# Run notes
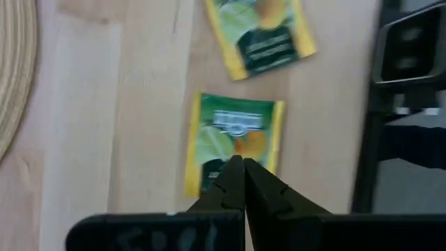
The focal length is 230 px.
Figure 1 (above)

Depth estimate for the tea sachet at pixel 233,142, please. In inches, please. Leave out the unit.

6.5

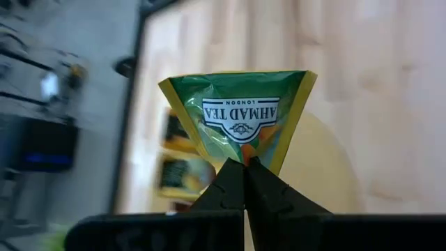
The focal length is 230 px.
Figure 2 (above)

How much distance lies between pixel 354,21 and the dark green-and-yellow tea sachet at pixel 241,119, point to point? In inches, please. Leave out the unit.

12.5

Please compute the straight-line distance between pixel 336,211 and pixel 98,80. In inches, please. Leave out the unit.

111.4

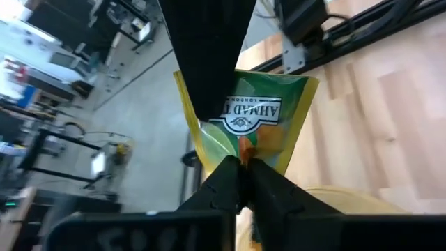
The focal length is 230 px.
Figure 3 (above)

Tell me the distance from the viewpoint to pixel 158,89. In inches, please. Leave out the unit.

126.4

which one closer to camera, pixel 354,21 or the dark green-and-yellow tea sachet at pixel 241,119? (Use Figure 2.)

dark green-and-yellow tea sachet at pixel 241,119

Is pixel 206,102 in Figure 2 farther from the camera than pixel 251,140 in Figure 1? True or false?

false

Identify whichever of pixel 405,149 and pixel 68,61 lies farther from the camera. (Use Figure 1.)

pixel 405,149

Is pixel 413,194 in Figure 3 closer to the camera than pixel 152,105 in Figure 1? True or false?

false

